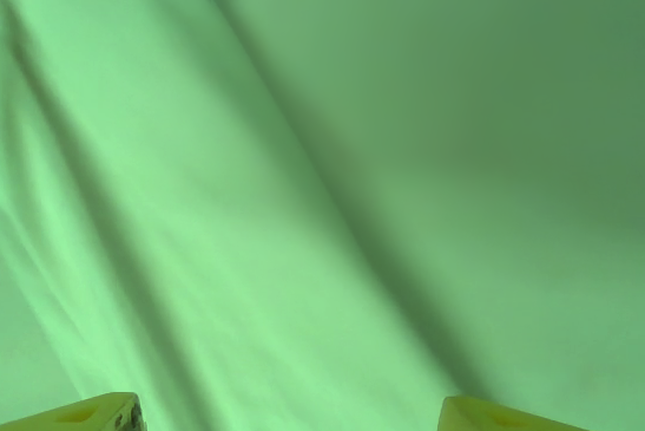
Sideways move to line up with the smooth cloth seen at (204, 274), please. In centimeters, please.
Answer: left: 3.5 cm
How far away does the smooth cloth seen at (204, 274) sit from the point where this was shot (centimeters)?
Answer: 19.3 cm
